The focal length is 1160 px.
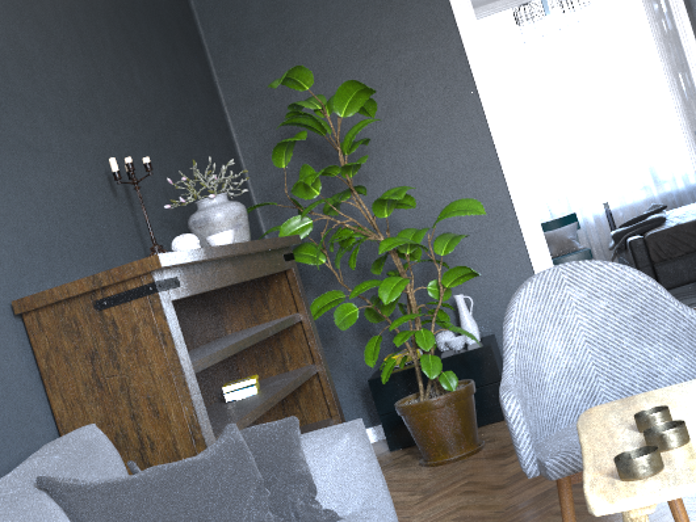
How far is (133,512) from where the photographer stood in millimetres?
2375

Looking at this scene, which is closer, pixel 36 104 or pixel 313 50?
pixel 36 104

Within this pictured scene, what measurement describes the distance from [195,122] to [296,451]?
3272 millimetres

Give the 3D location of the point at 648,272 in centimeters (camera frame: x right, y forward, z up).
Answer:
(202, 783, -8)

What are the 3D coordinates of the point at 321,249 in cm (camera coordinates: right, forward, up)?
(-13, 552, 5)

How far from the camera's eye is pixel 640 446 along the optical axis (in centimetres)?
197

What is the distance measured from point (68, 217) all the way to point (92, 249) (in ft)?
0.54

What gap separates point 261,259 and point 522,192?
2146 mm

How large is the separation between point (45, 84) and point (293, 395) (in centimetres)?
176

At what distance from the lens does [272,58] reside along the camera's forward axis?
641 cm

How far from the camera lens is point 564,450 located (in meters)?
2.78

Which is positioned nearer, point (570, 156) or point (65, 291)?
point (65, 291)

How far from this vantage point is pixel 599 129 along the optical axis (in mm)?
10543

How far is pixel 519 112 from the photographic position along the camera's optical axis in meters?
10.7

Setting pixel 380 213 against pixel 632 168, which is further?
pixel 632 168

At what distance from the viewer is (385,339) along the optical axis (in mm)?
6384

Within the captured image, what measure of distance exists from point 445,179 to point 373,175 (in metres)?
0.39

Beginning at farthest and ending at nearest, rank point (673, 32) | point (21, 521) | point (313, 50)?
point (673, 32) > point (313, 50) > point (21, 521)

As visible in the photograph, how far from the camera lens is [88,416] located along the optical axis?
10.8 feet

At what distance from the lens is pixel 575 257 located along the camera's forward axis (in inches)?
396

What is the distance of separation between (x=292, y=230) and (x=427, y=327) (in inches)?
52.5

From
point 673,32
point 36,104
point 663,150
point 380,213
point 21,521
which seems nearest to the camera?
point 21,521

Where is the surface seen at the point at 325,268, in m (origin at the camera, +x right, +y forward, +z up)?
(-0.13, 6.42, -0.04)
